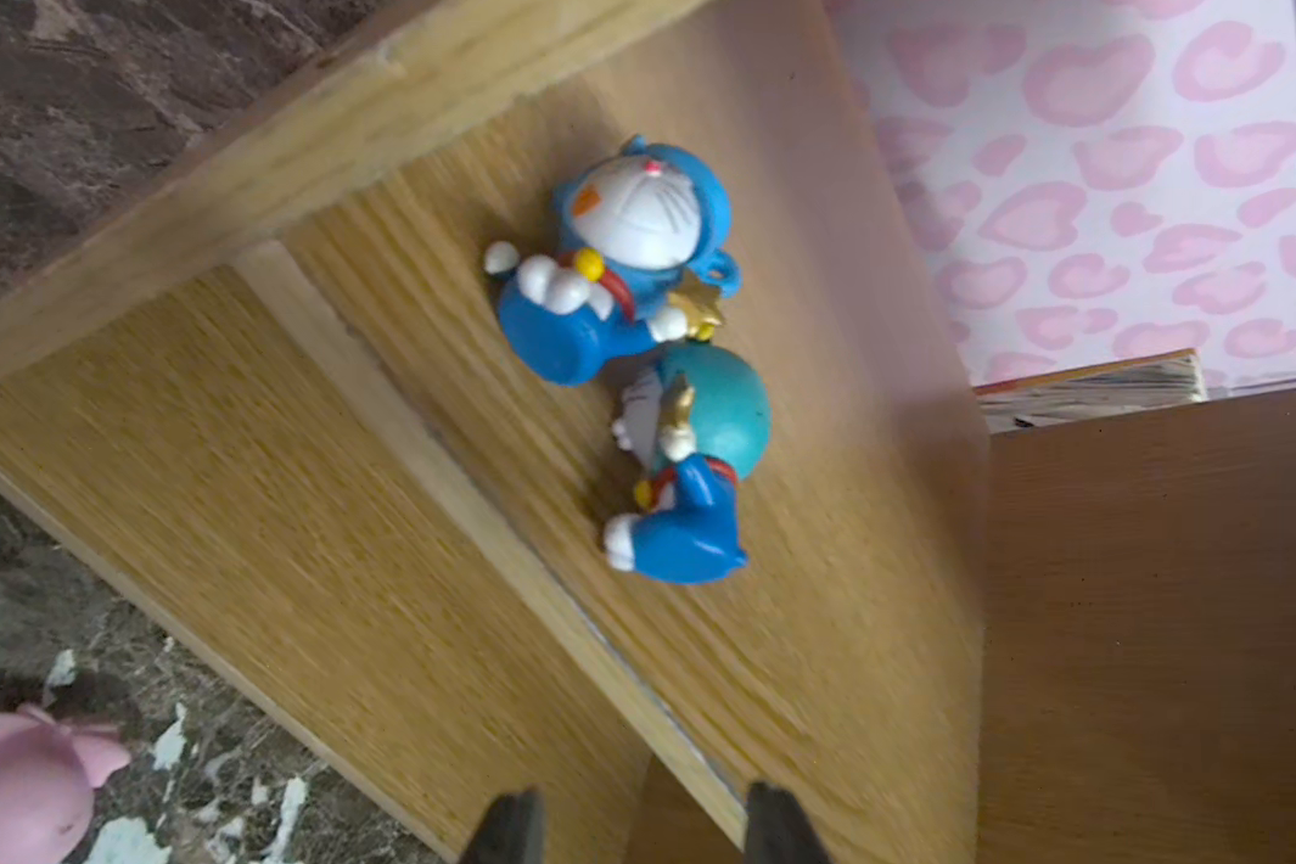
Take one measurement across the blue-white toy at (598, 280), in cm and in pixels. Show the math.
True size ≈ 4.7 cm
Endpoints: (508, 340), (727, 196)
Size in the image = √((727 − 508)² + (340 − 196)²) = 262 px
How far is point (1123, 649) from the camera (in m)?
0.316
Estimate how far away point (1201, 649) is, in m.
0.301
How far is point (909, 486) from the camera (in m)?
0.302
